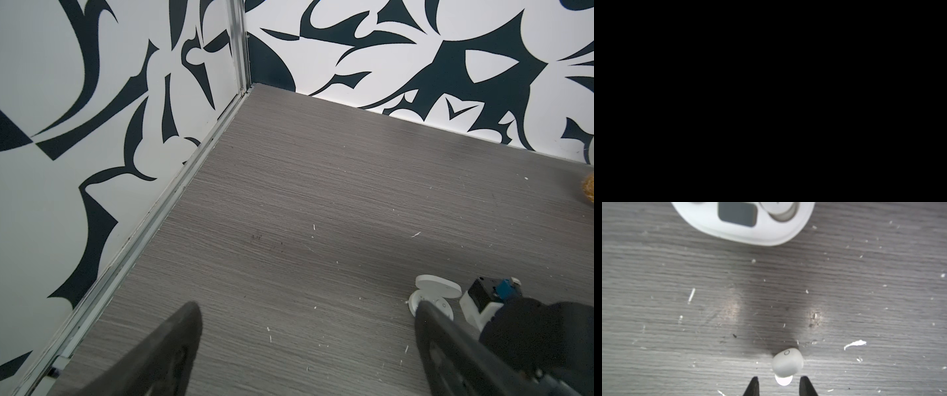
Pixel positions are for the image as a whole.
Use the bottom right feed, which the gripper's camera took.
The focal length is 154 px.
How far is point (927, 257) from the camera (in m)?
0.090
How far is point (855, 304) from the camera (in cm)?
9.9
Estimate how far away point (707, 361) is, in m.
0.110
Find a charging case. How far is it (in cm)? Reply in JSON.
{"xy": [737, 218], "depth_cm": 6.1}
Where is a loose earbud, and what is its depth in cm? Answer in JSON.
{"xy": [787, 363], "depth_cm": 10.4}
